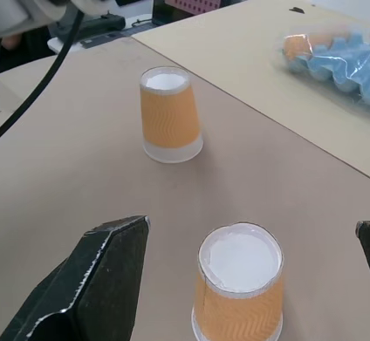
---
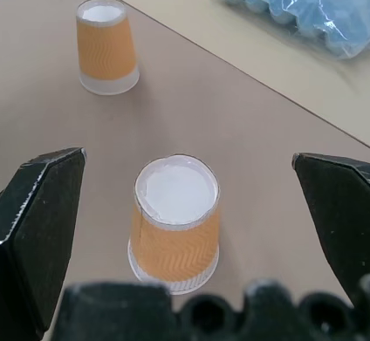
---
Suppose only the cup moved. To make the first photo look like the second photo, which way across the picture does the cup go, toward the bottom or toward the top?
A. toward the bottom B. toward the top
B

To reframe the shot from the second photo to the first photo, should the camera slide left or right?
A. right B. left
B

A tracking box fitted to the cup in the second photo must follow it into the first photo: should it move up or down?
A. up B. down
B

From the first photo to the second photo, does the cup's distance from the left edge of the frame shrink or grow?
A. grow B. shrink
B

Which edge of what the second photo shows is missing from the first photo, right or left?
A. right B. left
A

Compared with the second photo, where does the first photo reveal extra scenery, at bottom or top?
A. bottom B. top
B

